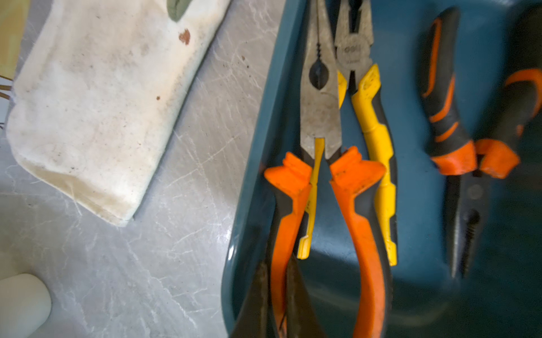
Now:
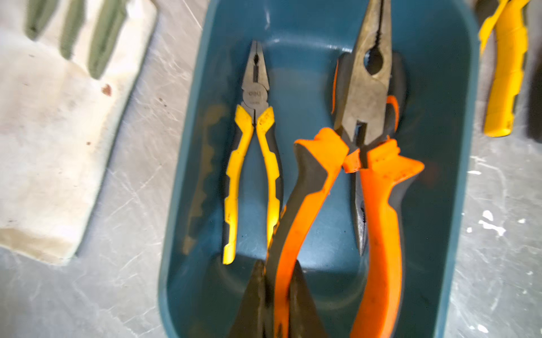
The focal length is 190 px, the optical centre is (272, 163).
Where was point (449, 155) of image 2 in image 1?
out of view
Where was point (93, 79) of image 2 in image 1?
[170, 20]
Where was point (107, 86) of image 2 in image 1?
[186, 32]
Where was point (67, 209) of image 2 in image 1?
[129, 168]
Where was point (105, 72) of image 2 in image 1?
[185, 13]
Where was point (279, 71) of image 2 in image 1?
[403, 42]
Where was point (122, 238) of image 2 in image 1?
[181, 210]
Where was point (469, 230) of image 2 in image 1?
out of view
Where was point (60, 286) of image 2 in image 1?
[115, 244]
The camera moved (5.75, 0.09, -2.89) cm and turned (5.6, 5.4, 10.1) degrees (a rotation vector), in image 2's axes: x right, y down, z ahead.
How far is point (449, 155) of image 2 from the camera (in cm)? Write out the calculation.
Match in image 1: out of view, so can't triangulate
Depth ≈ 11.5 cm
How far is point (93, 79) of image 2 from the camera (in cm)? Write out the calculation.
Match in image 1: (170, 20)
Lens distortion: small, but non-square pixels can throw off triangulation
Depth ≈ 17.0 cm
